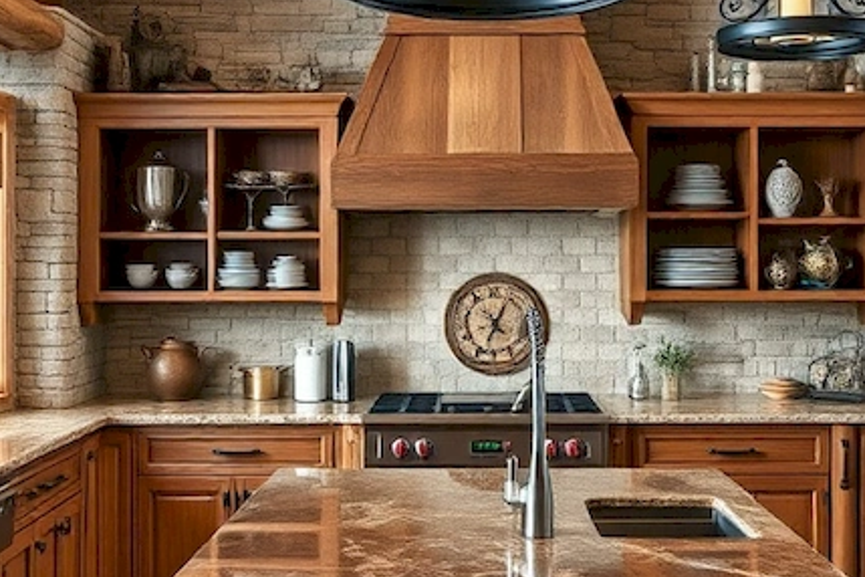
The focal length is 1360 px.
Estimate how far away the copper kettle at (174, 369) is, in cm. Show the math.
Endpoints: (173, 336), (173, 402)
Actual size ≈ 28.9 cm
Size in pixels = 402 - 336 = 66 px
Distance from the camera = focal length * actual size / size in pixels = 1360 * 28.9 / 66 = 595.5 cm
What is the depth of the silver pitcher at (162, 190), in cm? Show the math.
Endpoints: (159, 149), (159, 231)
Actual size ≈ 35.8 cm
Size in pixels = 231 - 149 = 82 px
Distance from the camera = focal length * actual size / size in pixels = 1360 * 35.8 / 82 = 593.8 cm
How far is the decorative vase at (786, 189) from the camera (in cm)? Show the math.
Endpoints: (783, 158), (783, 219)
Actual size ≈ 26.6 cm
Size in pixels = 219 - 158 = 61 px
Distance from the camera = focal length * actual size / size in pixels = 1360 * 26.6 / 61 = 593.0 cm
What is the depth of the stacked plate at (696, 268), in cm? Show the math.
Endpoints: (652, 268), (741, 267)
Actual size ≈ 39.1 cm
Size in pixels = sqrt((741 - 652)^2 + (268 - 267)^2) = 89 px
Distance from the camera = focal length * actual size / size in pixels = 1360 * 39.1 / 89 = 597.5 cm
